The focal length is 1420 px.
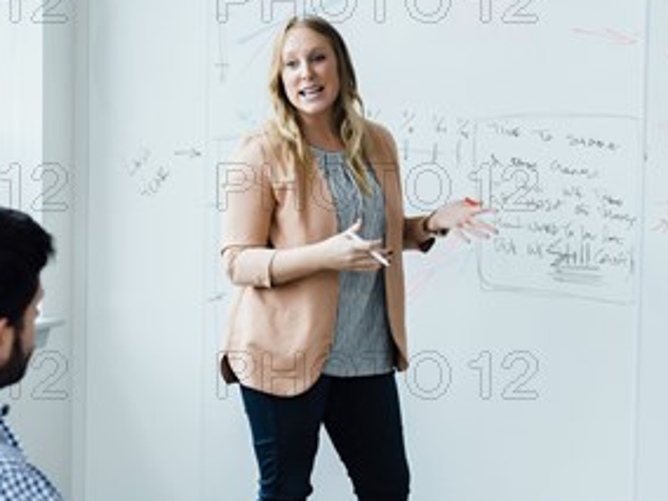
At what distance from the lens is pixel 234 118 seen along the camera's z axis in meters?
4.09

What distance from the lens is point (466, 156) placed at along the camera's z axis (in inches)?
153

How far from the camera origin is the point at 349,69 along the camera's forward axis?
11.2ft

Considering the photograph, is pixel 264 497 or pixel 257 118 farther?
pixel 257 118

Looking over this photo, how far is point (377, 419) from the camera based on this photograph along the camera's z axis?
136 inches

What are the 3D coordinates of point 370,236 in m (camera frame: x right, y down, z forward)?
(0.09, -0.03, 3.43)

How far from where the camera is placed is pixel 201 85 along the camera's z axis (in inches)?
162

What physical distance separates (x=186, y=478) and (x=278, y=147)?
1266 millimetres

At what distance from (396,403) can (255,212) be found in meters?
0.59

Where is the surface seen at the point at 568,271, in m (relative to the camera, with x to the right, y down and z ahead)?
(0.63, 0.06, 3.81)

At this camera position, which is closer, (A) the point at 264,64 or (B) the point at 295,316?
(B) the point at 295,316

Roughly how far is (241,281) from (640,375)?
1.16 meters

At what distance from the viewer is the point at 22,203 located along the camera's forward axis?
409 centimetres

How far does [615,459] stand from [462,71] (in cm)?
114

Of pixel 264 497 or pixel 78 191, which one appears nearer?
pixel 264 497

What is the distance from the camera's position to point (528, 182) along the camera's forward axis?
3828 millimetres

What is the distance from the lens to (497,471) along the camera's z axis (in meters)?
3.91

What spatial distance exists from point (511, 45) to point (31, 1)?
1355 mm

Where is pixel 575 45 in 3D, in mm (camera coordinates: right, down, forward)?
(646, -550, 3772)

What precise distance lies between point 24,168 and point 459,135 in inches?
48.2

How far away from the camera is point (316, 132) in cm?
343
